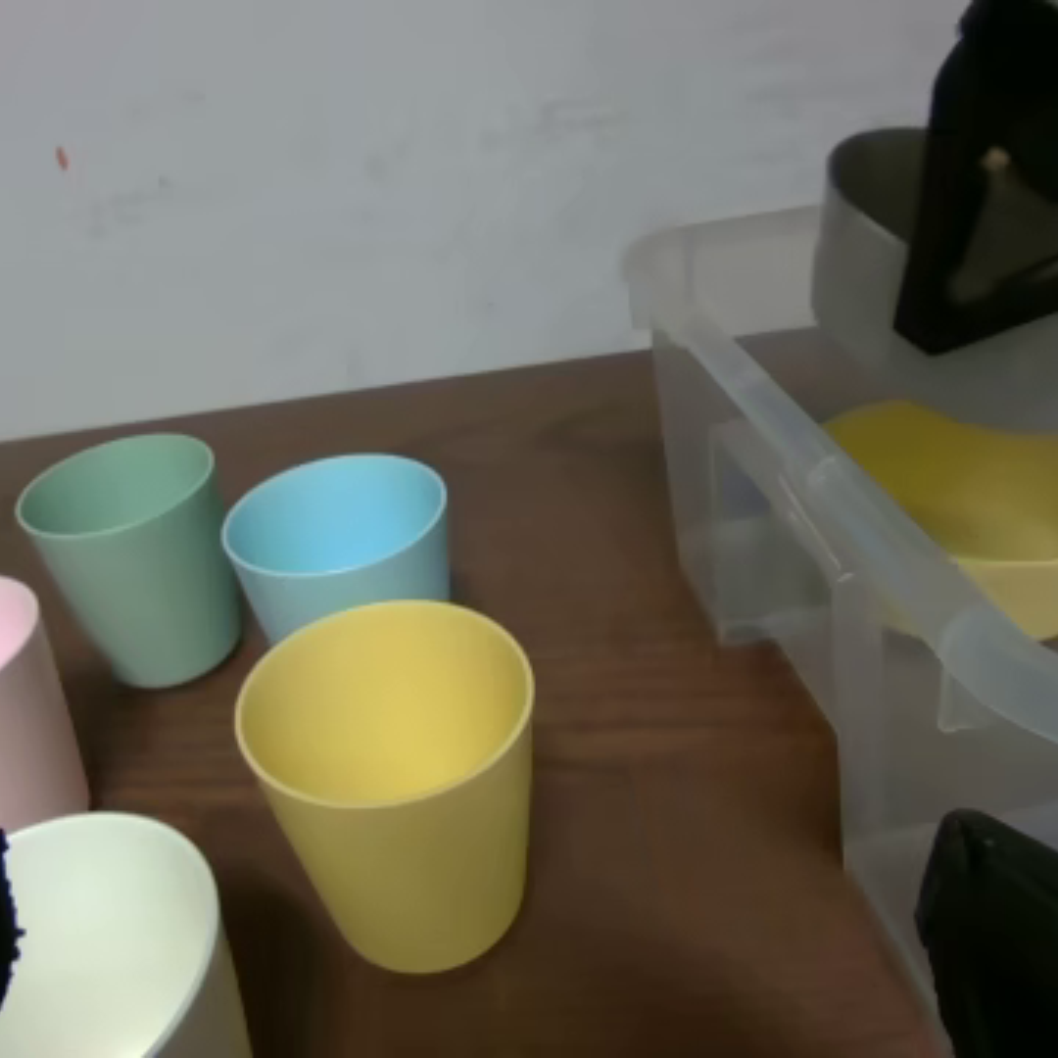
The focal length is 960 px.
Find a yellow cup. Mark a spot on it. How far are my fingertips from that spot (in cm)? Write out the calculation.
Where the fingertips would meet: at (438, 869), depth ≈ 9.5 cm
Yellow cup: at (386, 703), depth ≈ 28.5 cm
Forward = object depth − fingertip depth = 28.5 − 9.5 = 19.0 cm
Right of the fingertips ≈ -1.7 cm
Down from the fingertips ≈ 1.8 cm
Distance = √(forward² + right² + down²) = √(19.0² + (-1.7)² + 1.8²) = 19.2 cm
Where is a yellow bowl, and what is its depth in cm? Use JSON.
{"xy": [1044, 504], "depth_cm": 35.7}
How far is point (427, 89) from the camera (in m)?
0.51
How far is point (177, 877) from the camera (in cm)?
21.0
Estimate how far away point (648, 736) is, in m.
0.33
